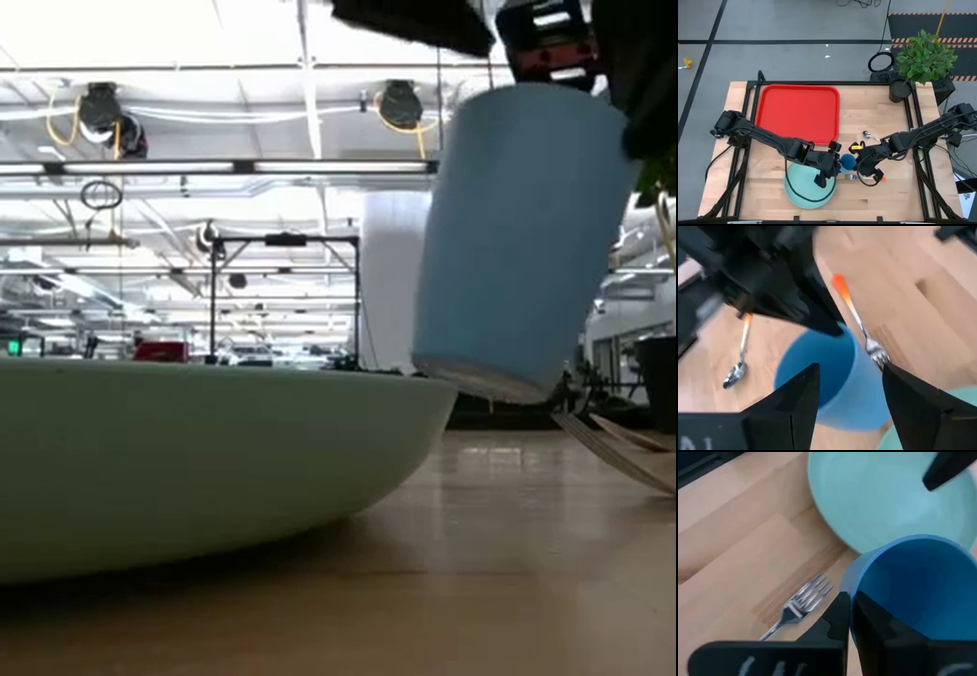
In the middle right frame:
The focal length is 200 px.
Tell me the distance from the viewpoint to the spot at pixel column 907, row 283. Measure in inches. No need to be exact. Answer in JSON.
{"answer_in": 11}
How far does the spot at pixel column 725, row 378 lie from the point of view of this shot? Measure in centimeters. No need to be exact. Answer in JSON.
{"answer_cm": 35}
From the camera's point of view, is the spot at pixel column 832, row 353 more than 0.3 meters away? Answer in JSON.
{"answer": false}
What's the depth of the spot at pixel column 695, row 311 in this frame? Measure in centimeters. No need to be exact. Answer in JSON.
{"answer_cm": 10}
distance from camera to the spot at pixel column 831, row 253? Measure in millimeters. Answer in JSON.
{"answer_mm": 371}
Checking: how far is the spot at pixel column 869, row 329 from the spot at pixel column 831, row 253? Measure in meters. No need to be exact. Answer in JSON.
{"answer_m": 0.17}
